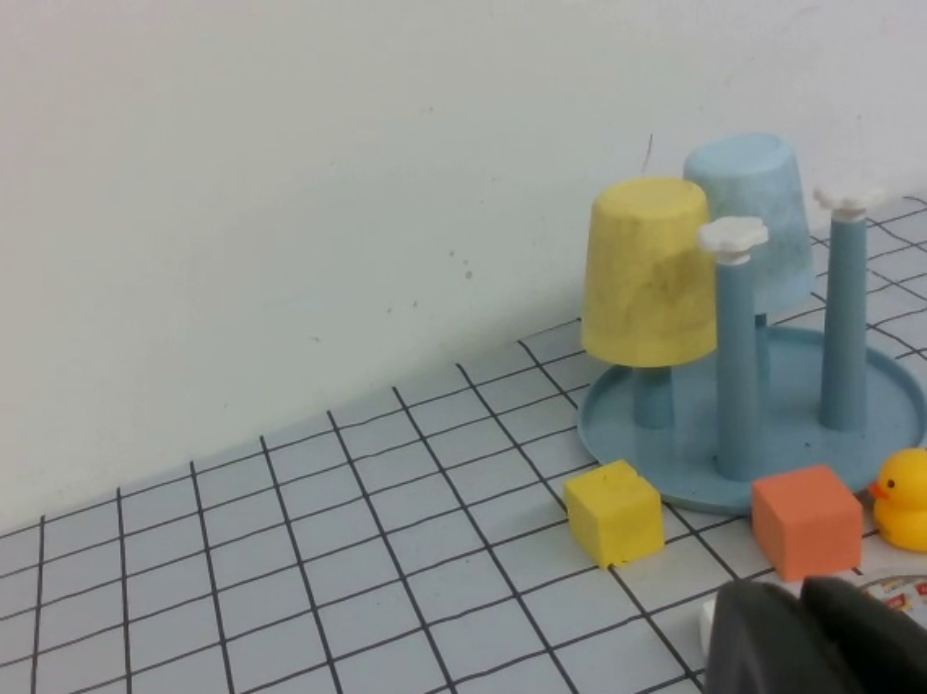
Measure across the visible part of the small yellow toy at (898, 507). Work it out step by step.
True size ≈ 4.3 cm
Edges: (898, 452), (898, 546)
Apparent size = 546 - 452 = 94 px
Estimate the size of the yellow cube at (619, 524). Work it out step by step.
True size ≈ 4.8 cm
Edges: (600, 467), (631, 559)
Apparent size = √((631 - 600)² + (559 - 467)²) = 97 px
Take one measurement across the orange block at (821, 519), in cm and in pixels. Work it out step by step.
True size ≈ 4.9 cm
Edges: (756, 533), (861, 512)
Apparent size = √((861 - 756)² + (533 - 512)²) = 107 px
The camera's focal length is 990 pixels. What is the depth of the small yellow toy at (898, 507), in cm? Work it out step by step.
Distance from the camera = focal length × true size / apparent size = 990 × 4.3 / 94 = 45.3 cm
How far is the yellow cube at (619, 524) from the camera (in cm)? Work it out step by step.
Distance from the camera = focal length × true size / apparent size = 990 × 4.8 / 97 = 49.0 cm
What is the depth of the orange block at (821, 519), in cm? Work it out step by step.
Distance from the camera = focal length × true size / apparent size = 990 × 4.9 / 107 = 45.3 cm
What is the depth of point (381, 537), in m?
0.540
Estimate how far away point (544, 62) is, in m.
0.619
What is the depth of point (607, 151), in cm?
66.6
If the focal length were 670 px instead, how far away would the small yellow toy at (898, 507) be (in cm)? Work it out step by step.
Distance from the camera = focal length × true size / apparent size = 670 × 4.3 / 94 = 30.6 cm
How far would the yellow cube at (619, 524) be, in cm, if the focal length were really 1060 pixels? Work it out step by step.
Distance from the camera = focal length × true size / apparent size = 1060 × 4.8 / 97 = 52.5 cm
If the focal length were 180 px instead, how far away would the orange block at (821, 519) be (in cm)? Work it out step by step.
Distance from the camera = focal length × true size / apparent size = 180 × 4.9 / 107 = 8.2 cm
